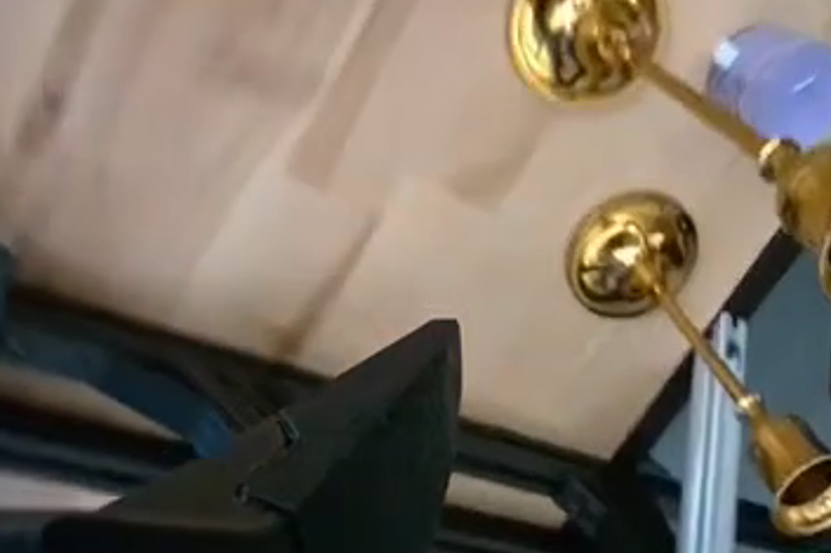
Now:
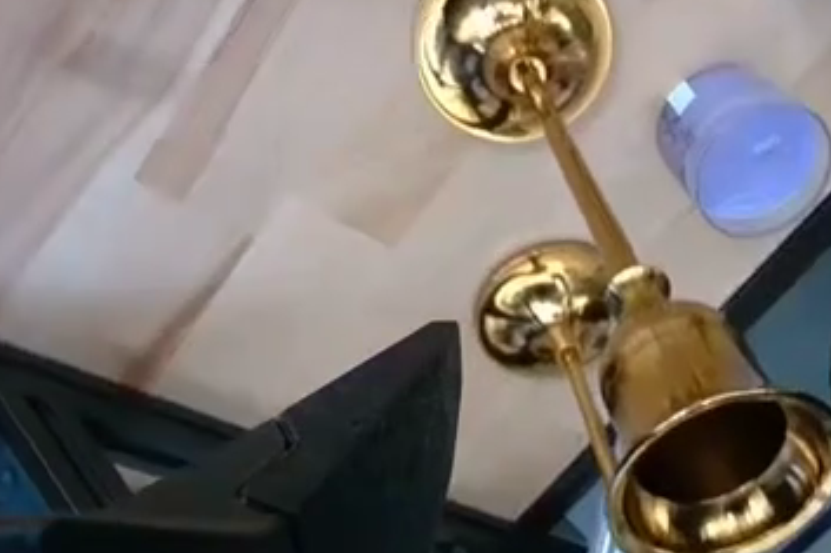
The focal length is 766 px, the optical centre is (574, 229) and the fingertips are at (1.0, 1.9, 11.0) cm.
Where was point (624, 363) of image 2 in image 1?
[796, 194]
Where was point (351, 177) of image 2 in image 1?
[459, 154]
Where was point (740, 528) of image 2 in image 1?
out of view
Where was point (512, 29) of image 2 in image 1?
[590, 12]
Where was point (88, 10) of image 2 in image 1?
[247, 33]
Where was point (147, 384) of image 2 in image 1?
[296, 356]
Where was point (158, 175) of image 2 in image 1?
[302, 169]
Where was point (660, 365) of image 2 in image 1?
[820, 188]
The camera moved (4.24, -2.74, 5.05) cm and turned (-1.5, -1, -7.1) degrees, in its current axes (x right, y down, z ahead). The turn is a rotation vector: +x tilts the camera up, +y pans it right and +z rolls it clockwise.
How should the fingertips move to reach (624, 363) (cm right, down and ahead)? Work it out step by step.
Same point in image 1: (796, 194)
Lens distortion: small
Without the rotation = (796, 194) rotated by (1.5, 1, 7.1) degrees = (815, 202)
Shift in x = 815 − 624 = 191 px
Pixels from centre = 815 − 574 = 241 px
Depth = (focal length × move right − pixels from centre × move ahead) / shift = (766 × 4.24 − 241 × 5.05) / 191 = (3247.84 − 1217.05) / 191 = 2030.79 / 191 = 10.6 cm
Right of the camera = (x − centre x) × depth / focal length = (624 − 574) × 10.6 / 766 = 0.7 cm
Down from the camera = (y − centre y) × depth / focal length = (363 − 229) × 10.6 / 766 = 1.9 cm
Offset = (right, down, depth) − fingertips = (0.7, 1.9, 10.6) − (1.0, 1.9, 11.0) = (-0.3, 0.0, -0.4) cm
Between the fingers? yes
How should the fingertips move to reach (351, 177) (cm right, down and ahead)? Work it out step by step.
Same point in image 1: (459, 154)
Lens distortion: small
Without the rotation = (459, 154) rotated by (1.5, 1, 7.1) degrees = (484, 121)
Shift in x = 484 − 351 = 133 px
Pixels from centre = 484 − 574 = -90 px
Depth = (focal length × move right − pixels from centre × move ahead) / shift = (766 × 4.24 − (-90) × 5.05) / 133 = (3247.84 − (-454.5)) / 133 = 3702.34 / 133 = 27.8 cm
Right of the camera = (x − centre x) × depth / focal length = (351 − 574) × 27.8 / 766 = -8.1 cm
Down from the camera = (y − centre y) × depth / focal length = (177 − 229) × 27.8 / 766 = -1.9 cm
Offset = (right, down, depth) − fingertips = (-8.1, -1.9, 27.8) − (1.0, 1.9, 11.0) = (-9.1, -3.8, 16.8) cm
Between the fingers? no
